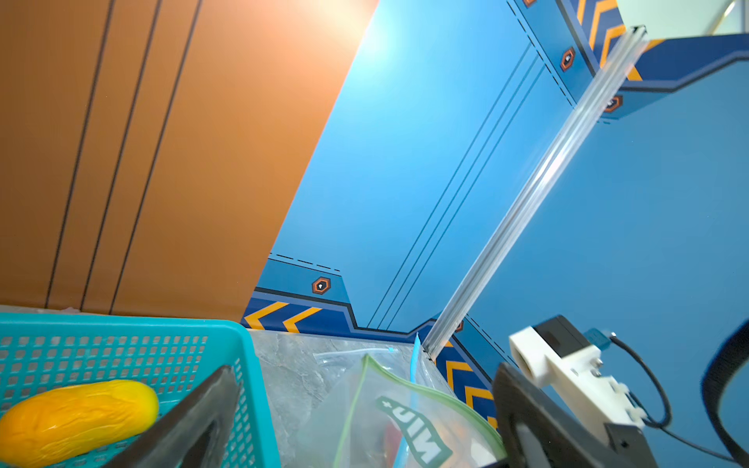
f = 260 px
Swiping the yellow mango at [74, 420] toward the gripper: right or left, from the camera's view? right
With the gripper at the image centre, which of its sides is less likely to bump the yellow mango at [74, 420], right or left? right
